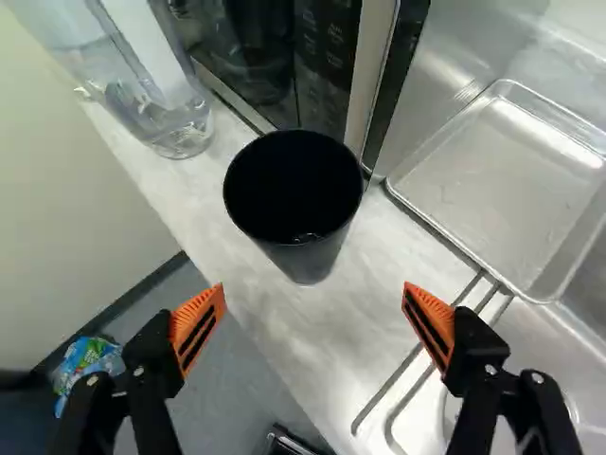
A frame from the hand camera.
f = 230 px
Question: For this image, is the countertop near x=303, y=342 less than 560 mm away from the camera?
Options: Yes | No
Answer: Yes

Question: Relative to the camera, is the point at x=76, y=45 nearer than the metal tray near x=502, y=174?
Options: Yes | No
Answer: Yes

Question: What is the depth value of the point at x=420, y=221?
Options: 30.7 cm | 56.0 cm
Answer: 30.7 cm

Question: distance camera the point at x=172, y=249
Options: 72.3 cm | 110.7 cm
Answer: 110.7 cm

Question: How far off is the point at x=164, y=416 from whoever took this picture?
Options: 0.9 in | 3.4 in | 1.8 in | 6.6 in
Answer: 3.4 in

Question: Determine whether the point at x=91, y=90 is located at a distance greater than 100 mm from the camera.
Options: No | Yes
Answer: Yes

